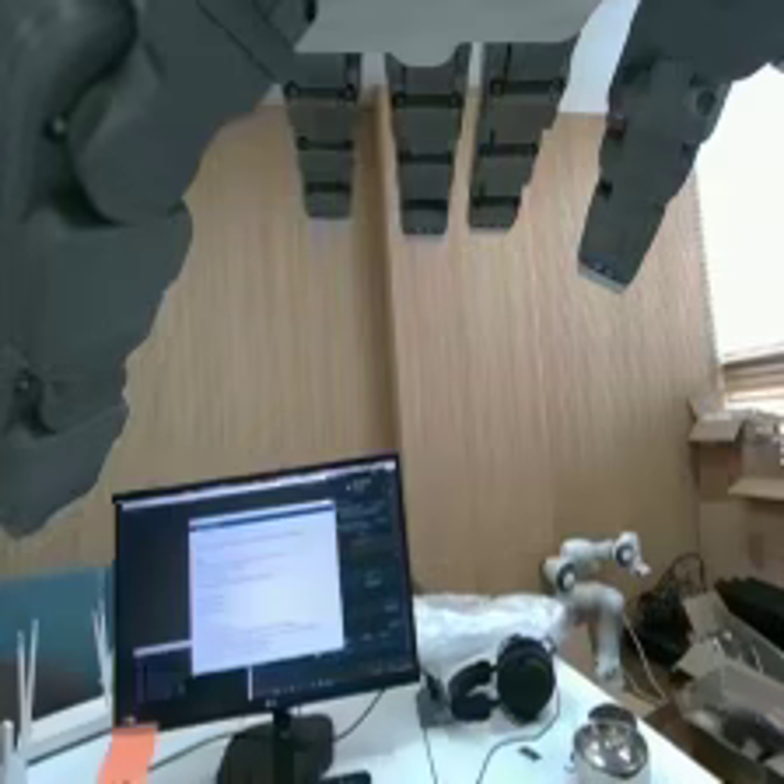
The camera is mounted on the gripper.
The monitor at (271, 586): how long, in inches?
Best guess, 20.9 inches.
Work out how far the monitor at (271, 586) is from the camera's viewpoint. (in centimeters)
It's about 89.2 centimeters away.
